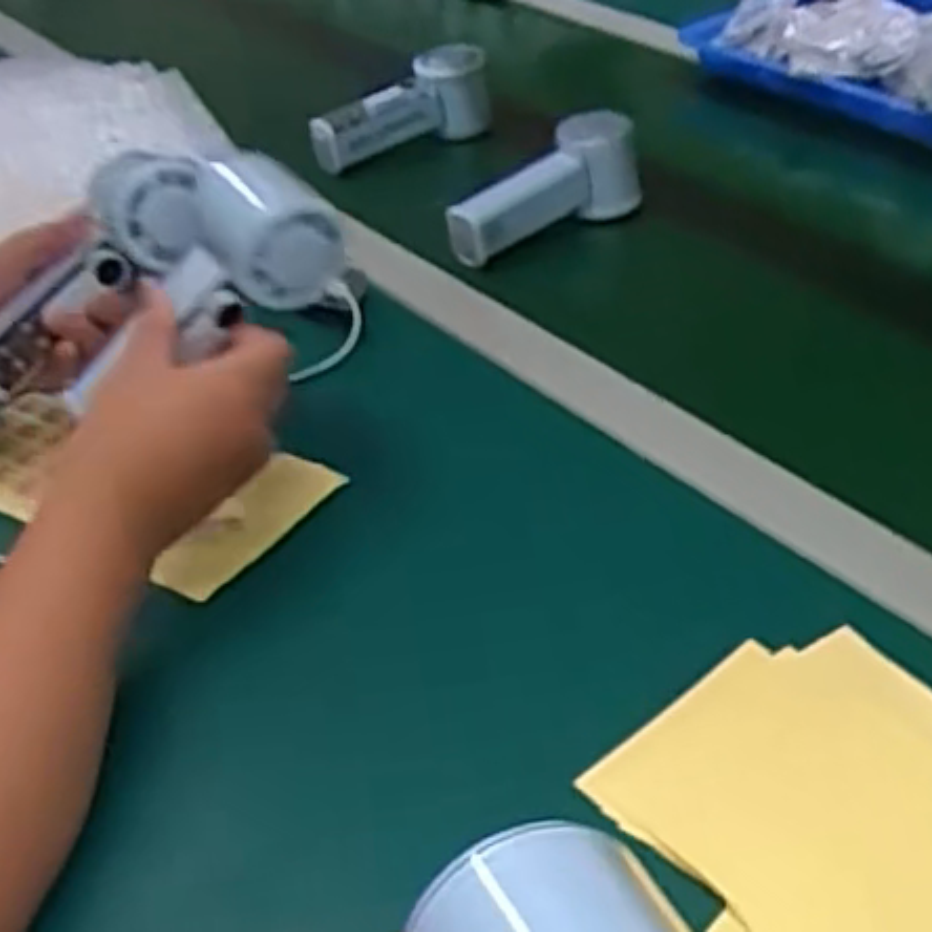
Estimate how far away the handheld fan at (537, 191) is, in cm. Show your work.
Edge pixels: (445, 220), (636, 153)
Physical span ≈ 13.8 cm
Span in pixels = sqrt((636 - 445)^2 + (220 - 153)^2) = 202 px
Focal length ≈ 1280 px
Distance from the camera = focal length * physical span / span in pixels = 1280 * 13.8 / 202 = 87.4 cm
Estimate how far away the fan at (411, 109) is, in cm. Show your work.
Edge pixels: (309, 132), (486, 83)
Physical span ≈ 14.6 cm
Span in pixels = sqrt((486 - 309)^2 + (132 - 83)^2) = 184 px
Distance from the camera = focal length * physical span / span in pixels = 1280 * 14.6 / 184 = 101.6 cm
